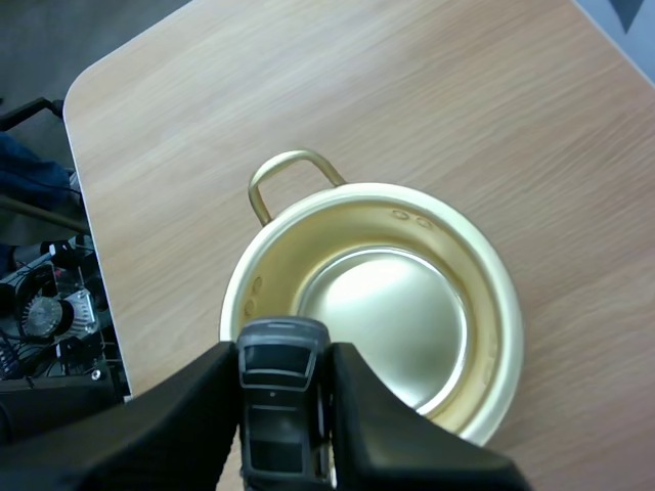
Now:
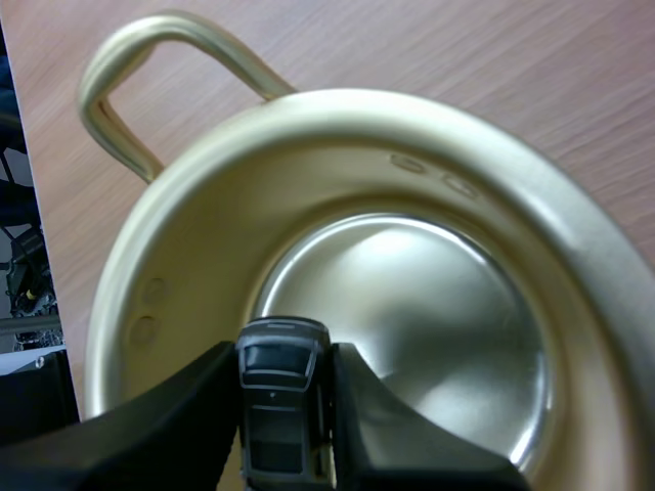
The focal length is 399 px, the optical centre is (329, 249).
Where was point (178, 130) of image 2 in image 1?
[232, 200]
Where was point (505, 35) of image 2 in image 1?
[436, 159]
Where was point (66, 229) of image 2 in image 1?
[126, 269]
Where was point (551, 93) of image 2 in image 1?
[459, 189]
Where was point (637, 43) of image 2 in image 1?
[494, 169]
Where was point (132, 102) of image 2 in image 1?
[192, 180]
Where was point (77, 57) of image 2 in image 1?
[143, 147]
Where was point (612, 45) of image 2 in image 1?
[484, 169]
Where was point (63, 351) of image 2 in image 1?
[124, 361]
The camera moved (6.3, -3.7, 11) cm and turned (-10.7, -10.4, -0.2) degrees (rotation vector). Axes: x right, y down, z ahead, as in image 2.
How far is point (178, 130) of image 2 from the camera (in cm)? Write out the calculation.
Match in image 1: (232, 200)
Lens distortion: small
Without the rotation = (232, 200) rotated by (10.7, 10.4, 0.2) degrees = (304, 124)
Shift in x = 304 - 178 = 126 px
Pixels from centre = 304 - 329 = -25 px
Depth = (focal length × move right - pixels from centre × move ahead) / shift = (399 × 6.3 - (-25) × 11) / 126 = (2513.7 - (-275)) / 126 = 2788.7 / 126 = 22.1 cm
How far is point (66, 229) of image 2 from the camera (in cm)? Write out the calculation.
Match in image 1: (126, 269)
Lens distortion: small
Without the rotation = (126, 269) rotated by (10.7, 10.4, 0.2) degrees = (209, 195)
Shift in x = 209 - 66 = 143 px
Pixels from centre = 209 - 329 = -120 px
Depth = (focal length × move right - pixels from centre × move ahead) / shift = (399 × 6.3 - (-120) × 11) / 143 = (2513.7 - (-1320)) / 143 = 3833.7 / 143 = 26.8 cm
